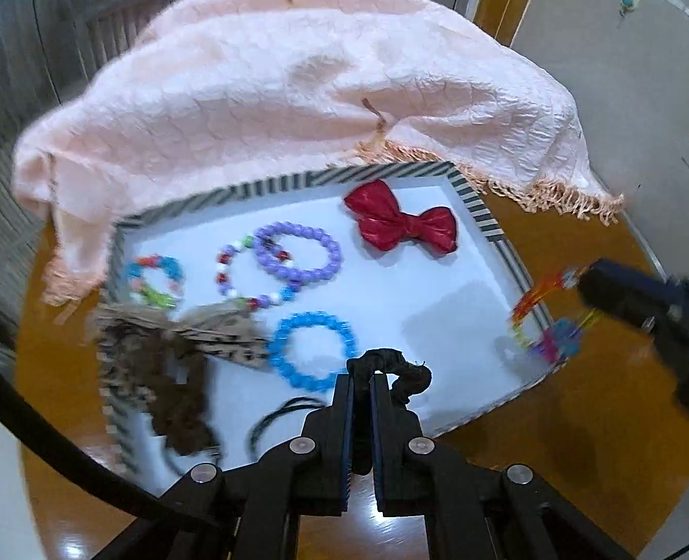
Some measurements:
Q1. Which is nearer in depth, the point at (324, 436) or the pale pink fringed cloth at pixel (285, 90)?
A1. Going with the point at (324, 436).

Q2. Please compare the point at (183, 519) and the point at (434, 110) and say which is nearer to the camera.
A2. The point at (183, 519).

Q3. In three-dimensional space, how far apart are the pale pink fringed cloth at pixel (285, 90) and the point at (183, 519) (cm)?
A3. My estimate is 31.0 cm.

Q4. nearer the camera? the point at (366, 93) or the point at (380, 523)
A4. The point at (380, 523) is in front.

Q5. What's the camera depth reading for the point at (500, 335) (cm)?
A5. I'd say 24.4 cm.

